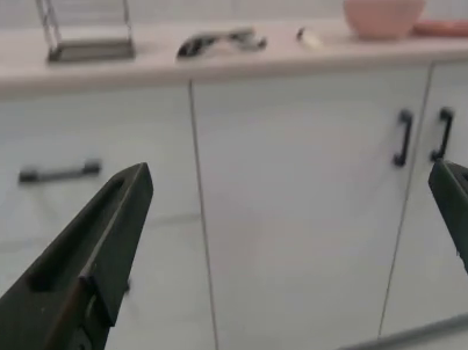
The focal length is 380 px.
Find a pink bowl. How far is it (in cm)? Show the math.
Position in the image: (383, 16)
Edges: (345, 17), (418, 17)
Size in the image = 418 - 345 = 73 px
True size ≈ 13.1 cm
Depth = focal length × true size / size in the image = 380 × 13.1 / 73 = 68.2 cm
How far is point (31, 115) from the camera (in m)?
0.496
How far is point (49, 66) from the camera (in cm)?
48.9
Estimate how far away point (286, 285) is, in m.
0.781
